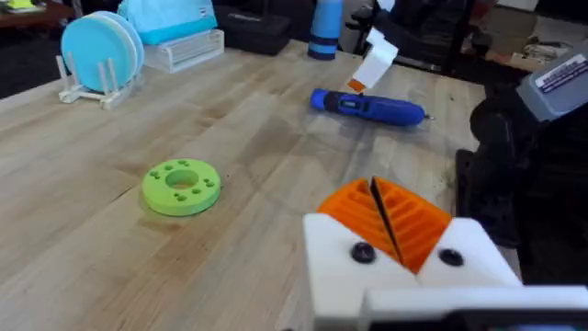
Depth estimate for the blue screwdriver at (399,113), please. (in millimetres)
Close to 599 mm.
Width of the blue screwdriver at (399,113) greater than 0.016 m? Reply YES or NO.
YES
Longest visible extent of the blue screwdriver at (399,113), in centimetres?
Somewhere around 24.7 cm.
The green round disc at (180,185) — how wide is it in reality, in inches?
Roughly 3.4 in.
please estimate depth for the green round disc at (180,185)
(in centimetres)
The depth is 41.0 cm.
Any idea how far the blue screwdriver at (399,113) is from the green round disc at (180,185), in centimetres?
Best guess: 39.8 cm.
